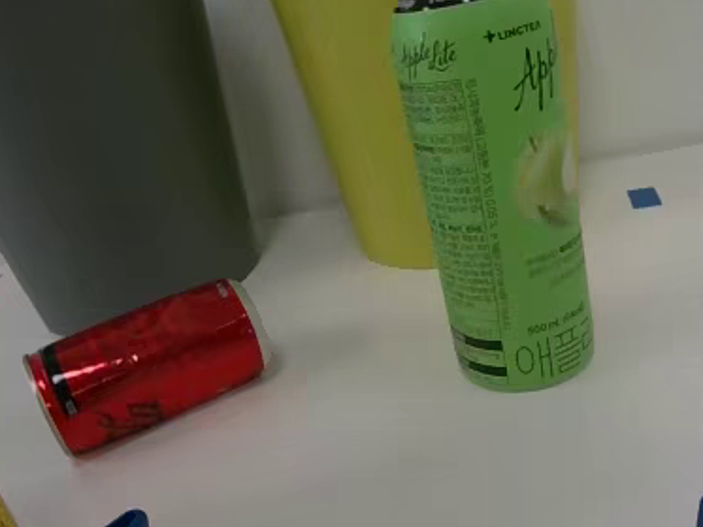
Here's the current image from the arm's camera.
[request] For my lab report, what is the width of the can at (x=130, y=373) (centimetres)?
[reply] 5.4cm
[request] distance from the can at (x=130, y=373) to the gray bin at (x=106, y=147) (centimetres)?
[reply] 16.0cm
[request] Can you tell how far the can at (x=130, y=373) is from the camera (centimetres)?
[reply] 34.0cm
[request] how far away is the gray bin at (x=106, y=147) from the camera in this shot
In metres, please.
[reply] 0.427m
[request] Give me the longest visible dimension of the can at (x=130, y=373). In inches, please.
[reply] 4.0in
